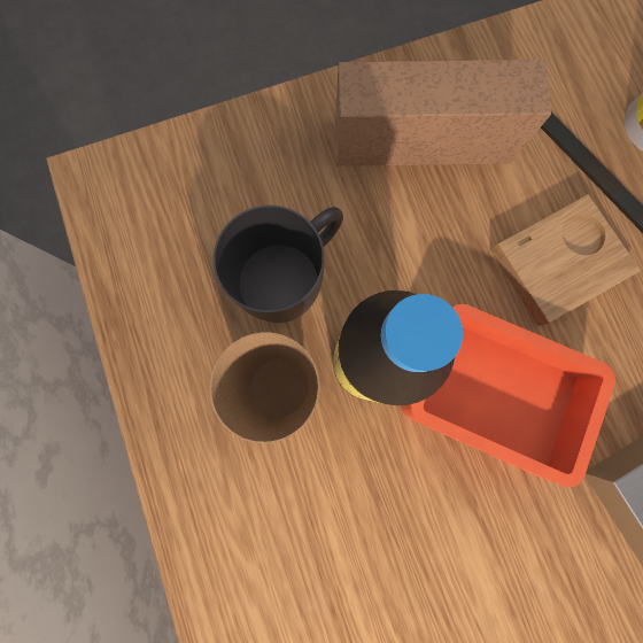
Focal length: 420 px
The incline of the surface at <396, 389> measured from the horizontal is 66 deg.
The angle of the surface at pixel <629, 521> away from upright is 0 deg.
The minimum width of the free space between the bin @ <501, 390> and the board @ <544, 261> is 2.1 centimeters.
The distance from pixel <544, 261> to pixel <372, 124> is 17.8 centimeters.
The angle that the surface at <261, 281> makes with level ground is 0 deg.
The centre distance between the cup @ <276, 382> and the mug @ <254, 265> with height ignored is 8.8 centimeters.
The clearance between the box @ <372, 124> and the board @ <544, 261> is 5.9 centimeters.
